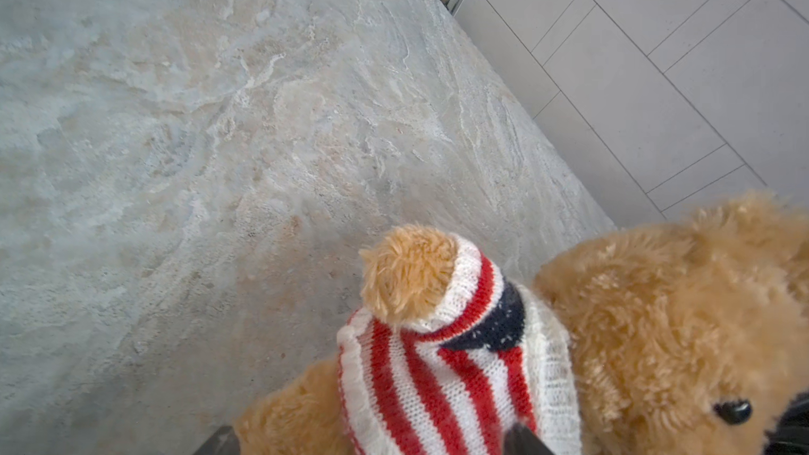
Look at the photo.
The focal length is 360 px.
- Identify whether the teddy bear is left or right of the gripper in the image. Use a full sentence.
- Relative to the end effector, the teddy bear falls on the right.
- how far is the hand from the black bead eye at the finger tips
Round it. Use a full sentence.
- The separation between the fingertips and the black bead eye measures 14 cm.
- Tell me how much farther the gripper must advance to line up with the teddy bear. Round it. Use a full sentence.
- Counting only the direction the gripper points, the teddy bear is ahead of the jaw tips by 4 cm.
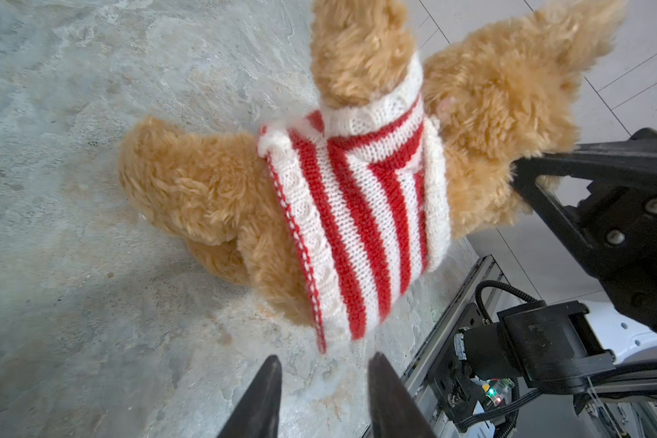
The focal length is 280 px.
- Identify whether the striped sweater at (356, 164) is left or right of the gripper in the image. Use a full sentence.
- Relative to the end effector, the striped sweater falls on the right.
- how far is the hand from the teddy bear at the finger tips
Round it. Use a full sentence.
- The separation between the fingertips and the teddy bear measures 5 cm.
- Tell me how much farther the gripper must advance to line up with the striped sweater. Round it. Use a full sentence.
- Counting only the direction the gripper points, the striped sweater is ahead of the jaw tips by 5 cm.
